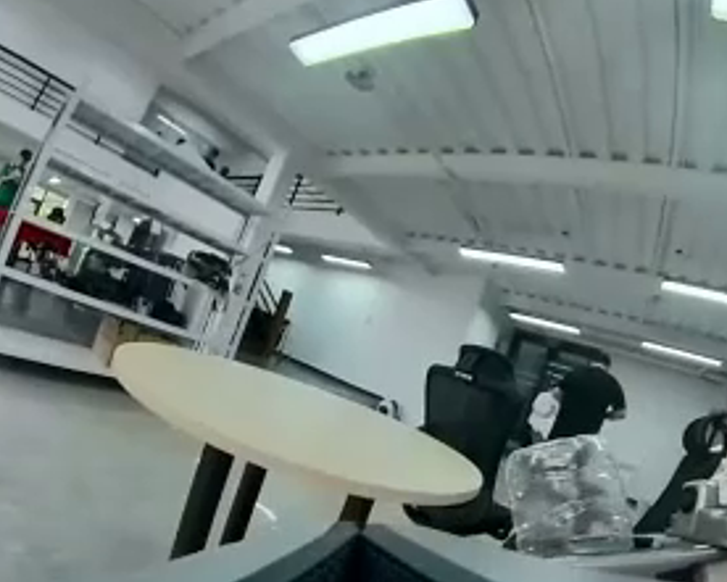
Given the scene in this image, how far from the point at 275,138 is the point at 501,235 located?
2.875m

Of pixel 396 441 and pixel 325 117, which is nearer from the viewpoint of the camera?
pixel 396 441

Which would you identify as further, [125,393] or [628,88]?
[125,393]

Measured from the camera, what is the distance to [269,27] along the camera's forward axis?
8.611 ft

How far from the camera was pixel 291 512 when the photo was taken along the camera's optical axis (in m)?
1.996

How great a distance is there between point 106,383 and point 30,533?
211.5 centimetres

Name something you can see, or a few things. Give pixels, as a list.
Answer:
- bottle [572,491]

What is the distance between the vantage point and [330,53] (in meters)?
2.200

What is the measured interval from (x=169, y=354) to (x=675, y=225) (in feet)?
12.611

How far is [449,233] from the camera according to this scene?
17.454 ft

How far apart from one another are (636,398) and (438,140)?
16.240 ft

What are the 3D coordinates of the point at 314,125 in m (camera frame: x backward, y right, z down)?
(-3.850, -0.478, -1.672)

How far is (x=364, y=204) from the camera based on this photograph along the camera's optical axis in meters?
5.033

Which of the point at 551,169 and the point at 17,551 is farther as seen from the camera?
the point at 551,169

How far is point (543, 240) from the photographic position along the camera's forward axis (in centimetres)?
444.4

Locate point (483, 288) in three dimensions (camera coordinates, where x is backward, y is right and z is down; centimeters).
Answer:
(-539.0, 165.8, -5.1)

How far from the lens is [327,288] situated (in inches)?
249.00

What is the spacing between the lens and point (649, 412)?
514.8cm
